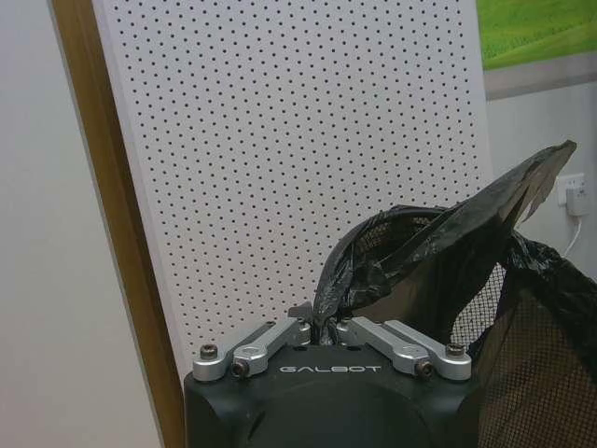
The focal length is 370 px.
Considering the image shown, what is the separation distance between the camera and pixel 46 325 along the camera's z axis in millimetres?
601

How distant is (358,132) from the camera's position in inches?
21.27

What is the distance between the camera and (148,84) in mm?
520

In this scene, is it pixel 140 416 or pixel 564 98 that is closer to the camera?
pixel 140 416

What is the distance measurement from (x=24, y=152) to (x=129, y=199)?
16.1cm

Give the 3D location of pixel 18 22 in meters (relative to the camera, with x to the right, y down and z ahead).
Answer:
(-0.409, -0.303, 0.535)

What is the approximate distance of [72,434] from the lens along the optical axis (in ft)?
2.071

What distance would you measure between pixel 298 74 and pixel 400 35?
0.513 ft

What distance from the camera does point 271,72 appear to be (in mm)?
524

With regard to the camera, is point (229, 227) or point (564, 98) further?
point (564, 98)

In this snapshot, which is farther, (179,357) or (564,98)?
(564,98)

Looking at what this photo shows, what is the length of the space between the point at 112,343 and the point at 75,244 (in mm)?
176

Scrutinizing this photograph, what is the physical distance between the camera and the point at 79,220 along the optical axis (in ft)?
1.898

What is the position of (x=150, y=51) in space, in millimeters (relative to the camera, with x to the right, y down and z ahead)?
(-209, -252, 516)

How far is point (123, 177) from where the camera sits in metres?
0.629

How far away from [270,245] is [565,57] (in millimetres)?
1080

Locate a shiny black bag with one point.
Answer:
(448, 253)

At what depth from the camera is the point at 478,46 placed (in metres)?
0.539
